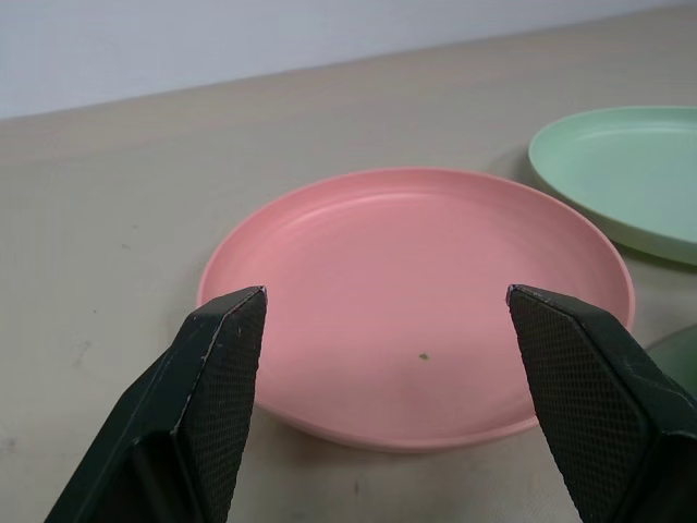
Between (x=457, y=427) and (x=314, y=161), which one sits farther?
(x=314, y=161)

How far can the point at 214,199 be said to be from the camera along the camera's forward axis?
31.2cm

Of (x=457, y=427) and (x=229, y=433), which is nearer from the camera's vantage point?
(x=229, y=433)

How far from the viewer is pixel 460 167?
318 mm

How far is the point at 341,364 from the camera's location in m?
0.18

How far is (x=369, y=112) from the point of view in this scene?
42.9 cm

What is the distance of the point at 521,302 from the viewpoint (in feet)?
0.32

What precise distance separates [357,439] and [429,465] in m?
0.03

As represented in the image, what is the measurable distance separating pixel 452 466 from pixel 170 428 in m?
0.11

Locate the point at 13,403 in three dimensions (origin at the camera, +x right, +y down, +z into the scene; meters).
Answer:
(-0.144, 0.061, 0.183)

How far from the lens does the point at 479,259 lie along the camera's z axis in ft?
0.75

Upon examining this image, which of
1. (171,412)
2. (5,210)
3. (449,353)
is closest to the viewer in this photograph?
(171,412)

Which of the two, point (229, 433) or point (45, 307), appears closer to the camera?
point (229, 433)

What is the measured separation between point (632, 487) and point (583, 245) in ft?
0.56

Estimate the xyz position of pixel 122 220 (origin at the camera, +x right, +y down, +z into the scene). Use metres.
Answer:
(-0.160, -0.030, 0.302)

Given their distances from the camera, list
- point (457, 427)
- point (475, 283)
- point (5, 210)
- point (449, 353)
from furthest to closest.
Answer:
point (5, 210), point (475, 283), point (449, 353), point (457, 427)

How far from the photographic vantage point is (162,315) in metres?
0.22

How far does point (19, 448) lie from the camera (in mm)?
165

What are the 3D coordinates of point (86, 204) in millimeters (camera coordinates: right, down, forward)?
(-203, -46, 329)

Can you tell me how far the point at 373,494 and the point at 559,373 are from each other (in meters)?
0.09

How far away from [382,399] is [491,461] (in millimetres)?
43

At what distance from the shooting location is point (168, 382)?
6.5 cm

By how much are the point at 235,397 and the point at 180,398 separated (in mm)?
18
